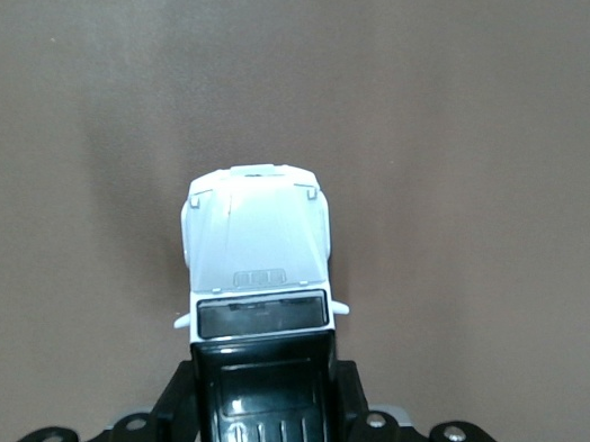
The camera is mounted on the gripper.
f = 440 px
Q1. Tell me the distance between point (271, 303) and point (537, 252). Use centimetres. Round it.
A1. 13 cm.

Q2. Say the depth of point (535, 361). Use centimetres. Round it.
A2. 20 cm.

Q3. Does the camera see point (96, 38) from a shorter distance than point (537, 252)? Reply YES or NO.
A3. YES.

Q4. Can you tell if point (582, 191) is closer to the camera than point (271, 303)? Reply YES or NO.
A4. NO.

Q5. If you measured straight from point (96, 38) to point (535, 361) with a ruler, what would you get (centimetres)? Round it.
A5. 23 cm.

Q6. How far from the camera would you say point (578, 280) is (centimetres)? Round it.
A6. 19 cm.

